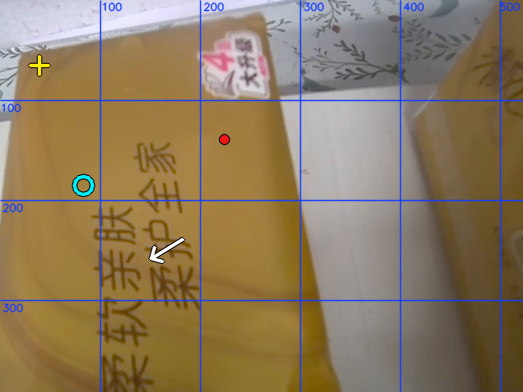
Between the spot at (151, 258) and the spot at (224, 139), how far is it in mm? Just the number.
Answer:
37
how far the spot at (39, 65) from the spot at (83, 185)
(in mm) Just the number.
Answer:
49
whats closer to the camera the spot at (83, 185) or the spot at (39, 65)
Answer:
spot at (83, 185)
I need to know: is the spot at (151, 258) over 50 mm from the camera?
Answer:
Yep.
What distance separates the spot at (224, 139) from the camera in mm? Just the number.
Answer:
99
